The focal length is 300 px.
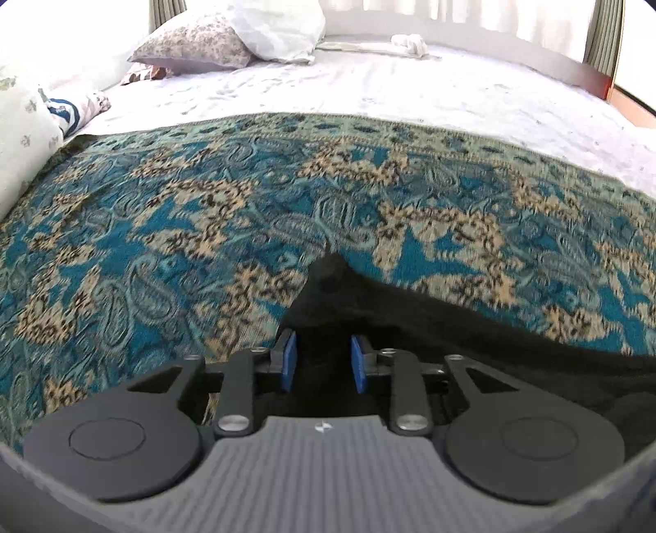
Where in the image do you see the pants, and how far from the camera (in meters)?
(451,323), 0.149 meters

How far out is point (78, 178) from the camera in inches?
13.74

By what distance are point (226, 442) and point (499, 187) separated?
0.339 m

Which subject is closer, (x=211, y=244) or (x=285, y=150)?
(x=211, y=244)

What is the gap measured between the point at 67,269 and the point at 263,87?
1.642ft

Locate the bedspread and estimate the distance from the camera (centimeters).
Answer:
(205, 225), 25.4 centimeters

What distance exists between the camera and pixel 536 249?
0.745 ft

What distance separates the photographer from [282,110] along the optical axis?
441 mm

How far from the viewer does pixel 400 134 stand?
0.368m

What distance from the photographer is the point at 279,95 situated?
50.2cm

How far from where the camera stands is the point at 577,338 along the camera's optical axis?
0.165 m

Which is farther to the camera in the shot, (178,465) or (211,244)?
(211,244)

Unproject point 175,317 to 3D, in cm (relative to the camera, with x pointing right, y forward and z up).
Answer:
(-10.1, 19.0, -3.8)

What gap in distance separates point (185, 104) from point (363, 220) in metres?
0.502

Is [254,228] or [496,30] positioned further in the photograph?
[496,30]

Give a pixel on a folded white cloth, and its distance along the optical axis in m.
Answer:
(406, 42), 0.817 m

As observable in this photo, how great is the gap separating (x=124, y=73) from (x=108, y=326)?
1.530 metres

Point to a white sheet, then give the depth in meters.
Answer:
[410, 90], 0.529 meters

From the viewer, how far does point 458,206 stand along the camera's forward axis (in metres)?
0.268

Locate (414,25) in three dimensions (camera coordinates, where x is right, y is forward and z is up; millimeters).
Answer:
(407, 1038, 1057)

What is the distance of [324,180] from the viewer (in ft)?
0.959
